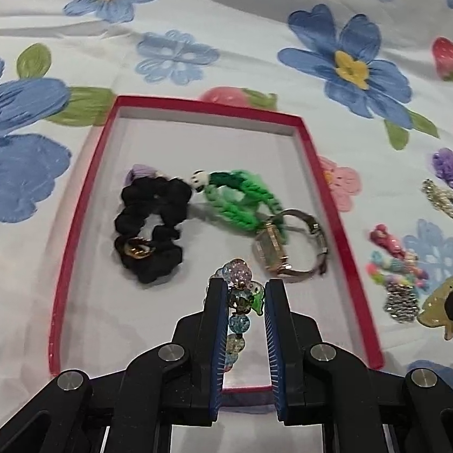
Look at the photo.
Which side edge of the image does the purple scrunchie seen at 450,168 manage to be nearer to than the black scrunchie seen at 145,197, right or left?
right
Someone ordered these by distance from the lens, farthest first: the black scrunchie seen at 145,197, then the purple scrunchie seen at 450,168. Is that wrong or correct?
wrong
Moving at the same steady speed straight from the camera, which could the gripper reach first, the black scrunchie seen at 145,197 or the purple scrunchie seen at 450,168?
the black scrunchie
Suppose a light puff of air blows the purple scrunchie seen at 450,168 slightly toward the camera's right. Do the purple scrunchie seen at 450,168 and the black scrunchie seen at 145,197 end up closer together or further apart?
further apart
